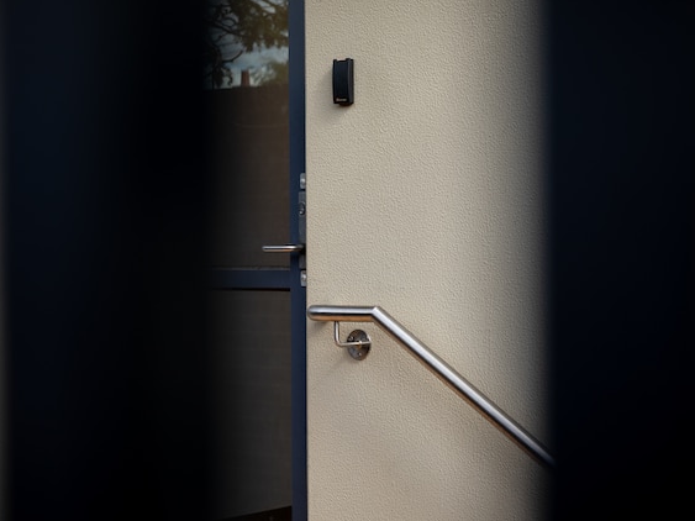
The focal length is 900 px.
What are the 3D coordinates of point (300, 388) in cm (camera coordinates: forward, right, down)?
(241, -13, 34)

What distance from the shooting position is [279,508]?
6.66ft

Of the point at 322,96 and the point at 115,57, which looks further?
the point at 322,96

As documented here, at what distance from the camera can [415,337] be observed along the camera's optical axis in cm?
226

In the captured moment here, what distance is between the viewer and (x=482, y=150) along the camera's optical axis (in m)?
2.19

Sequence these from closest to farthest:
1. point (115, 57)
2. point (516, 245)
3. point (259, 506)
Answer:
point (115, 57)
point (516, 245)
point (259, 506)

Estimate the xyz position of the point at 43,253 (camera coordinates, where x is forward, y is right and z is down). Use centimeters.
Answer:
(29, -10, 0)

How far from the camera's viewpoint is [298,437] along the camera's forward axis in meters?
2.44

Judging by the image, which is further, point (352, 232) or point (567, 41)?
point (352, 232)

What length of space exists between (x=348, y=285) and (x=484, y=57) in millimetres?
668

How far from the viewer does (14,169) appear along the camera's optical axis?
292 millimetres

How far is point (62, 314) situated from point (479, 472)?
204 centimetres

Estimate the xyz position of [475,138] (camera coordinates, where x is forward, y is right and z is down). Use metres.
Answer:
(2.20, 0.31, -0.30)

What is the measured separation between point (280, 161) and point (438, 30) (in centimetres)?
64

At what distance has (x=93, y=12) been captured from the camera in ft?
0.93

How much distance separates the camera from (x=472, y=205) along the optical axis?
2184mm

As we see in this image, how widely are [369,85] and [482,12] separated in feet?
1.10

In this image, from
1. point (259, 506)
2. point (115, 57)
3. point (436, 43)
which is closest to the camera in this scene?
point (115, 57)

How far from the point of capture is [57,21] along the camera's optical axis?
0.29 m

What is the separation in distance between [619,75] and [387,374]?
2.07 m

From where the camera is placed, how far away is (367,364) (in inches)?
92.2

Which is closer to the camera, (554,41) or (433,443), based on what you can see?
(554,41)

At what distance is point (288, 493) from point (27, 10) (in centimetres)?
246
